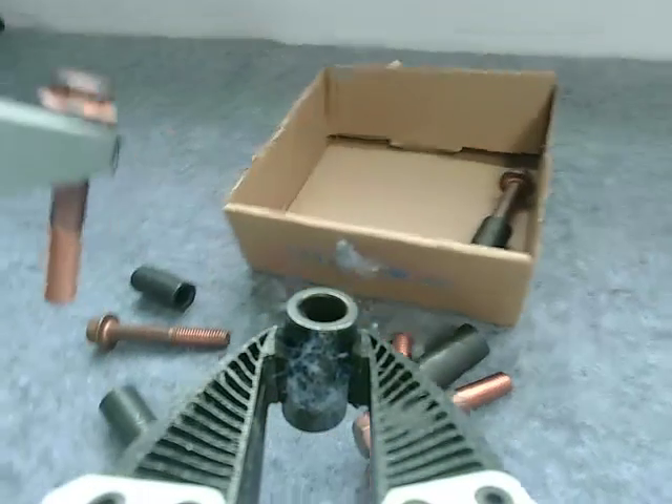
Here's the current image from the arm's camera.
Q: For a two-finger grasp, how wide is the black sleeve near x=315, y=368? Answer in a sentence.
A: It measures about 0.7 in.
